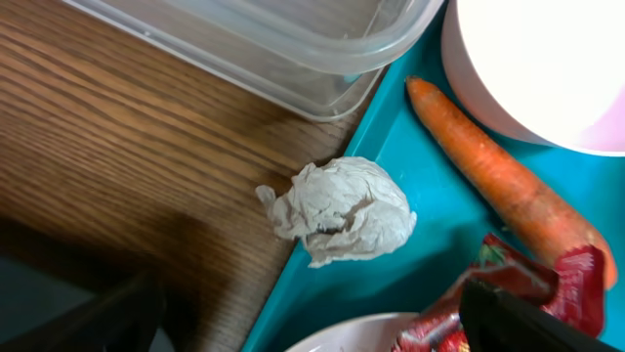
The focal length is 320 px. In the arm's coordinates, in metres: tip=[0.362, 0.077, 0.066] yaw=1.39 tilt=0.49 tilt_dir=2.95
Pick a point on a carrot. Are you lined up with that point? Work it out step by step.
Carrot: at (543, 220)
Spot straight below the gripper: (310, 250)
Gap right in the picture ~ 0.103 m
Gap up in the picture ~ 0.018 m
Picture right, in the arm's axes = (cos(yaw), sin(yaw)) = (cos(1.39), sin(1.39)) = (0.180, 0.984)
Picture up, in the arm's axes = (-sin(yaw), cos(yaw)) = (-0.984, 0.180)
Move = gap right * picture right + gap up * picture up = 0.103 * (0.180, 0.984) + 0.018 * (-0.984, 0.180) = (0.001, 0.105) m
Goal = tip + move = (0.362, 0.077) + (0.001, 0.105) = (0.363, 0.182) m
Length of the move = sqrt(0.001**2 + 0.105**2) = 0.105 m
Lined up (within 0.02 m)? 0.105 >= 0.02, so no
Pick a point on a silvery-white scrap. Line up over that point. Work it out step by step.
Silvery-white scrap: at (344, 208)
Spot straight below the gripper: (310, 250)
Gap right in the picture ~ 0.012 m
Gap up in the picture ~ 0.024 m
Picture right, in the arm's axes = (cos(yaw), sin(yaw)) = (cos(1.39), sin(1.39)) = (0.180, 0.984)
Picture up, in the arm's axes = (-sin(yaw), cos(yaw)) = (-0.984, 0.180)
Move = gap right * picture right + gap up * picture up = 0.012 * (0.180, 0.984) + 0.024 * (-0.984, 0.180) = (-0.021, 0.016) m
Goal = tip + move = (0.362, 0.077) + (-0.021, 0.016) = (0.341, 0.093) m
Length of the move = sqrt((-0.021)**2 + 0.016**2) = 0.026 m
Already lined up (within 0.02 m)? 0.026 >= 0.02, so no
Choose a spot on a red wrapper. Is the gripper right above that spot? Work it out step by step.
Red wrapper: at (564, 289)
Spot straight below the gripper: (310, 250)
Gap right in the picture ~ 0.090 m
Gap up in the picture ~ -0.005 m
Picture right, in the arm's axes = (cos(yaw), sin(yaw)) = (cos(1.39), sin(1.39)) = (0.180, 0.984)
Picture up, in the arm's axes = (-sin(yaw), cos(yaw)) = (-0.984, 0.180)
Move = gap right * picture right + gap up * picture up = 0.090 * (0.180, 0.984) + (-0.005) * (-0.984, 0.180) = (0.021, 0.088) m
Goal = tip + move = (0.362, 0.077) + (0.021, 0.088) = (0.383, 0.165) m
Length of the move = sqrt(0.021**2 + 0.088**2) = 0.090 m
Lined up (within 0.02 m)? 0.090 >= 0.02, so no
